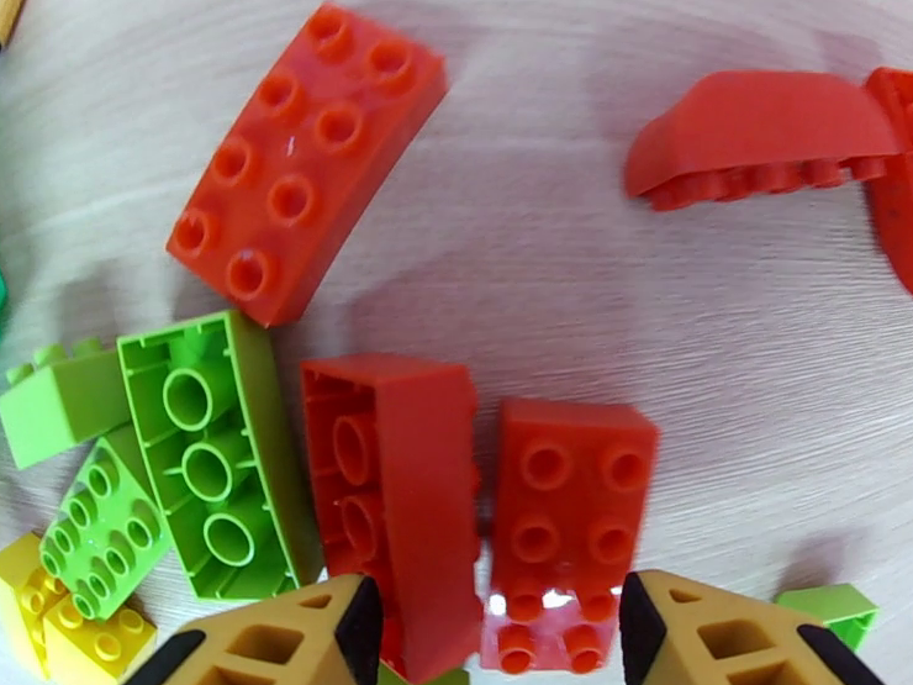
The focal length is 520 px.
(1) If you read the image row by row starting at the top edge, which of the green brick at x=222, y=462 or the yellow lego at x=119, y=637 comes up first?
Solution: the green brick
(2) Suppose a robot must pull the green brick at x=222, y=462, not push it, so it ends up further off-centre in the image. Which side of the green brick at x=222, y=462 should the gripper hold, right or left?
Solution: left
